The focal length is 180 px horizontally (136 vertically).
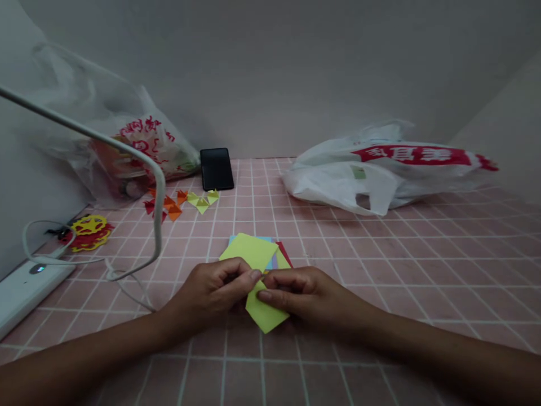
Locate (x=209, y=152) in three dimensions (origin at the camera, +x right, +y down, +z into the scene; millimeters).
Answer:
(-166, -181, 458)

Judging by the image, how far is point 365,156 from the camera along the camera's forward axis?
0.40 m

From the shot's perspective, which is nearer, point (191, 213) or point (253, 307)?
point (253, 307)

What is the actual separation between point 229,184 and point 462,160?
1.293ft

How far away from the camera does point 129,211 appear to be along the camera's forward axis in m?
0.34

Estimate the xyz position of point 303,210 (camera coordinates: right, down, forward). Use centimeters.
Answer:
(6.5, 2.0, 38.7)

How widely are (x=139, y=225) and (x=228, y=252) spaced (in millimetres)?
206

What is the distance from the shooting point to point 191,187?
0.42m

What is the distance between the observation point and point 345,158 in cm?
40.9

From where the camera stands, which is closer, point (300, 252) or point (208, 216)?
point (300, 252)

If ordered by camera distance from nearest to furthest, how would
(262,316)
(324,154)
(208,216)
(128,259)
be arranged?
(262,316) → (128,259) → (208,216) → (324,154)

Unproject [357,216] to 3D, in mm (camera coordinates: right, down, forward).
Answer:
(165, 35, 382)

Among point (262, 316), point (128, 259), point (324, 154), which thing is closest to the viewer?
point (262, 316)

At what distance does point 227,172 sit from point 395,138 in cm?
44.0

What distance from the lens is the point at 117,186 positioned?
0.32 meters

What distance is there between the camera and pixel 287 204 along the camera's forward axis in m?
0.40

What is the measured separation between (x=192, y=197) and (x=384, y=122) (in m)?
0.53

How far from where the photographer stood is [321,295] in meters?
0.18

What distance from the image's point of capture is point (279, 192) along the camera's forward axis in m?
0.43

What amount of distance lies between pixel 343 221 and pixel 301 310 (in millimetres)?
238

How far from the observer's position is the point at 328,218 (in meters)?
0.37

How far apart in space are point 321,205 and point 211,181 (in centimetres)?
26.2
